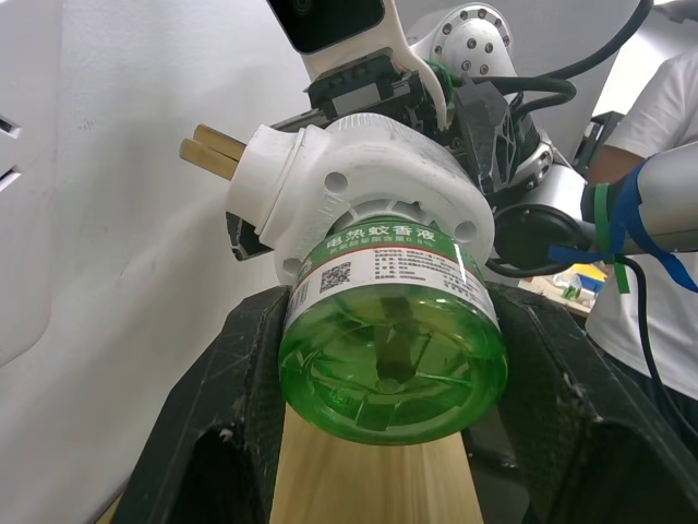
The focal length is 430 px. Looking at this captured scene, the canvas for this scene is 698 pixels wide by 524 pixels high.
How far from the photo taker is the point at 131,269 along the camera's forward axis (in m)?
0.23

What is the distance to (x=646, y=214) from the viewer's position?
26.8 centimetres

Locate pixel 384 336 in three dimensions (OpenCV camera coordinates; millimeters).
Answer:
(6, 13, 75)

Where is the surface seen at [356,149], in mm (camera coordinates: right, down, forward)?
(1, -27, 104)

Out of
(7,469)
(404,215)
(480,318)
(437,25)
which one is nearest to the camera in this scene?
(480,318)

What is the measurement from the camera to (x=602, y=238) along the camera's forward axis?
0.28m

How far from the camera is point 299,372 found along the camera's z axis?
0.258 feet

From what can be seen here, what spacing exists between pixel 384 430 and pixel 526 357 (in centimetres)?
3.4

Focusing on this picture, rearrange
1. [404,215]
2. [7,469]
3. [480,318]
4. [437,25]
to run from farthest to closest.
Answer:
1. [437,25]
2. [7,469]
3. [404,215]
4. [480,318]

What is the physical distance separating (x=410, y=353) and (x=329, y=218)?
45 millimetres

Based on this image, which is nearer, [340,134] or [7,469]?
[340,134]

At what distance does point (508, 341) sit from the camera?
0.08 m

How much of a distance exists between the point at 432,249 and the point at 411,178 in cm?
3.1

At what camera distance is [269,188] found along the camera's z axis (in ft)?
0.36

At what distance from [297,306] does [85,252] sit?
0.15 m

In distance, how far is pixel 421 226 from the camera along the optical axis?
86 mm

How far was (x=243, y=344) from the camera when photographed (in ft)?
0.23

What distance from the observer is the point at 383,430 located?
0.09 meters

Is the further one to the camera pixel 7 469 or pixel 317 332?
pixel 7 469

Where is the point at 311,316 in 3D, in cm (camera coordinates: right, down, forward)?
(-0.7, 0.9, 7.4)

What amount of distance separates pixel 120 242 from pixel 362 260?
177mm

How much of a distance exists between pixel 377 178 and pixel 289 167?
0.02m

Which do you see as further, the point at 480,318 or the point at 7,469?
the point at 7,469
